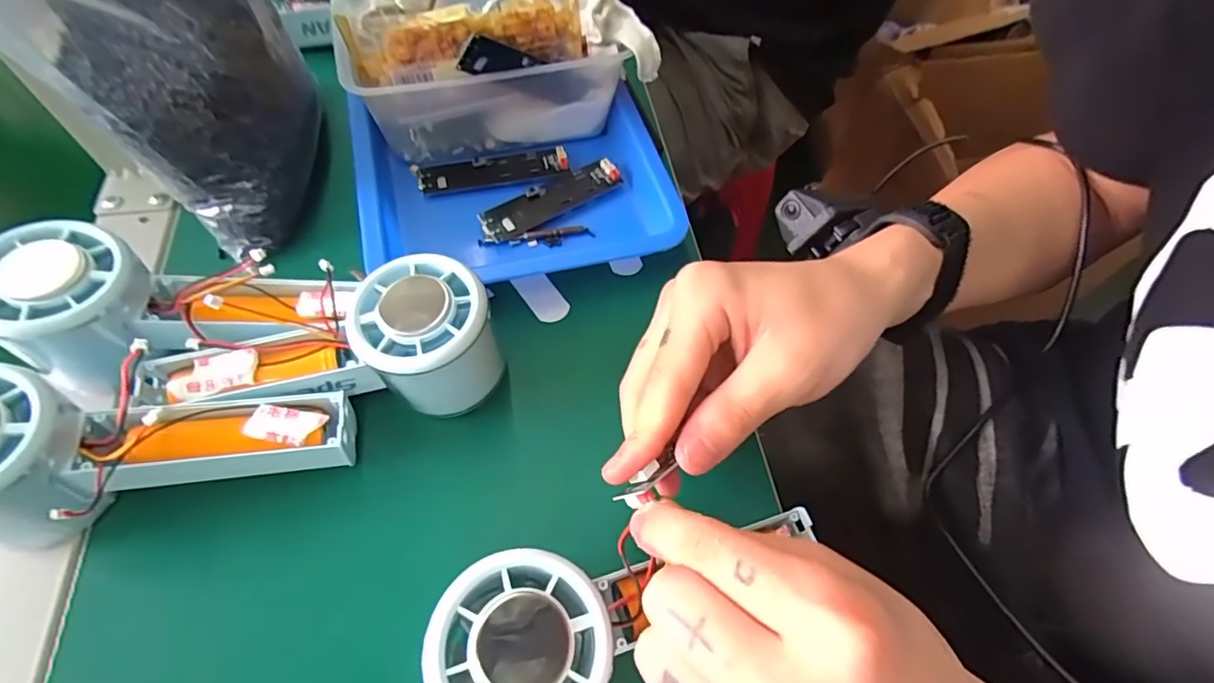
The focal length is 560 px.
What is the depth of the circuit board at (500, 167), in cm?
34.8
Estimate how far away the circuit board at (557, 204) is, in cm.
33.7
